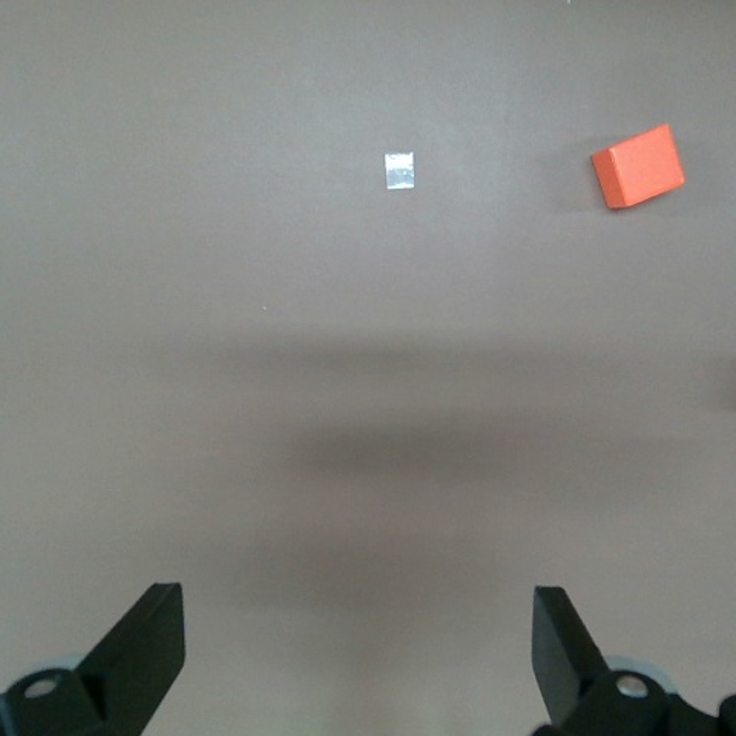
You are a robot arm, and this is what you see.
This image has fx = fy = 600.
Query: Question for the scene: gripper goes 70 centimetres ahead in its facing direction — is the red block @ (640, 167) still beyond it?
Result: No
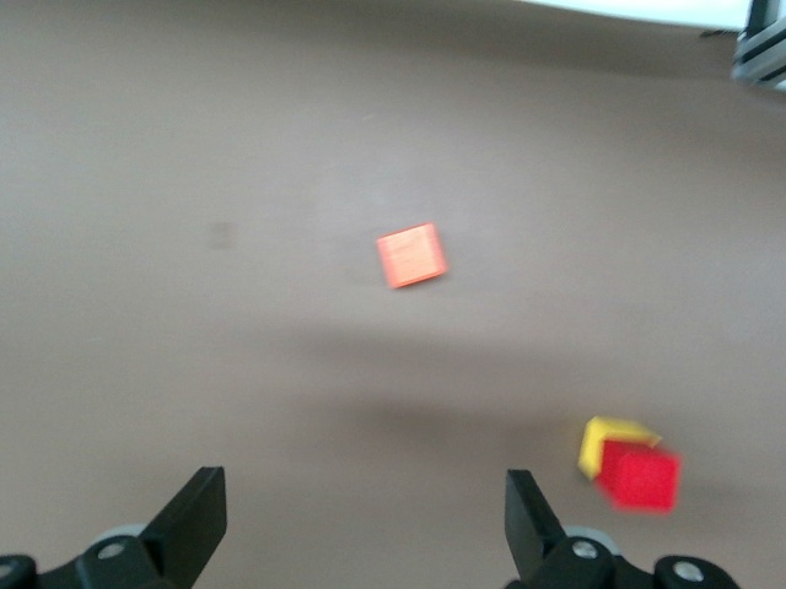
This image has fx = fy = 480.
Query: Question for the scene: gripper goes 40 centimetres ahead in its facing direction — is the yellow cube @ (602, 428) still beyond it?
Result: No
